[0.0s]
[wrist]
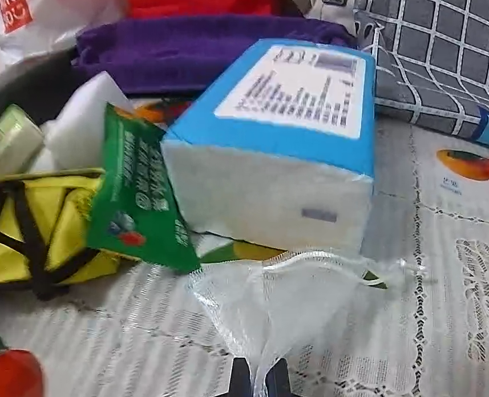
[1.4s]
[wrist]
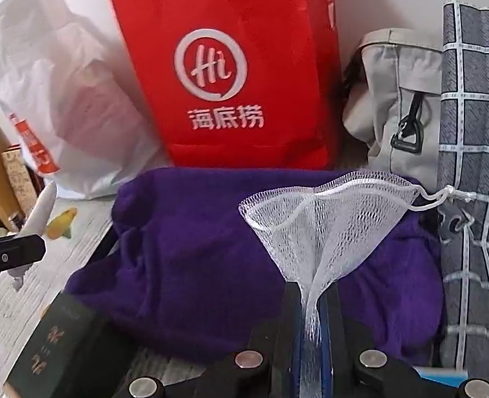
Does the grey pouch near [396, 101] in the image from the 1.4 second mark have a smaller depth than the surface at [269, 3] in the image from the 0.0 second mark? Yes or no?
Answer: yes
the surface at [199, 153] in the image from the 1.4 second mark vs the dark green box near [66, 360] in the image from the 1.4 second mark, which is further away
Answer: the surface at [199, 153] in the image from the 1.4 second mark
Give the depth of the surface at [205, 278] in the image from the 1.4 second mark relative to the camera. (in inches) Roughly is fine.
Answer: 13 in
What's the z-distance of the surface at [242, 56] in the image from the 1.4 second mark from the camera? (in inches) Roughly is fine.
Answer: 13 in
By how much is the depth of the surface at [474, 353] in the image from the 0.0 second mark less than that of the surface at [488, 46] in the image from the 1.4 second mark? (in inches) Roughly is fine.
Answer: 3 in
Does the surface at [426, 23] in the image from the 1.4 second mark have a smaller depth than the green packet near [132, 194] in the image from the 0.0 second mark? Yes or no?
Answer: no
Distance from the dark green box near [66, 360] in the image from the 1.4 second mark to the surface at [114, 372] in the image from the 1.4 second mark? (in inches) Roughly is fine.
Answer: 2 in
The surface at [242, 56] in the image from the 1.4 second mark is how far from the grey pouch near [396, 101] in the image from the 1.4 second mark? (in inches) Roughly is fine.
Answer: 7 in
